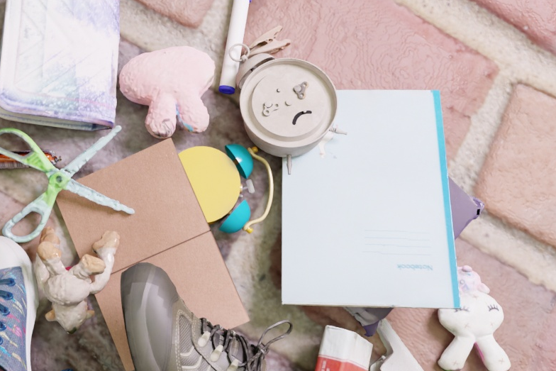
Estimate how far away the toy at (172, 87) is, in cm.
71.4
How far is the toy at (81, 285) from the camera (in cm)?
66.6
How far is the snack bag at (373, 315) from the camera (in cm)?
72.2
